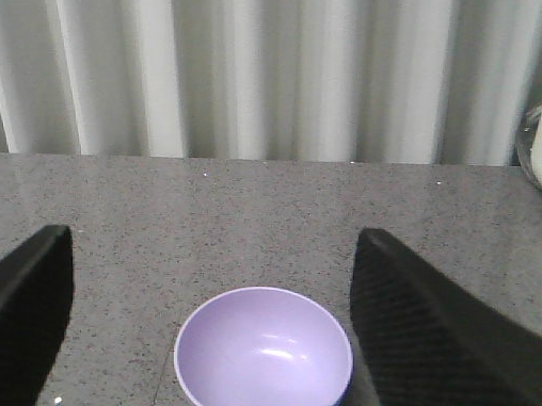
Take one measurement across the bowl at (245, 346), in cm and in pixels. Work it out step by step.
True size ≈ 13.2 cm
Edge pixels: (175, 346), (350, 346)
Apparent size = 350 − 175 = 175 px
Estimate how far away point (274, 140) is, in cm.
82.3
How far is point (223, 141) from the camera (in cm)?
84.5
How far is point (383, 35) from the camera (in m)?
0.744
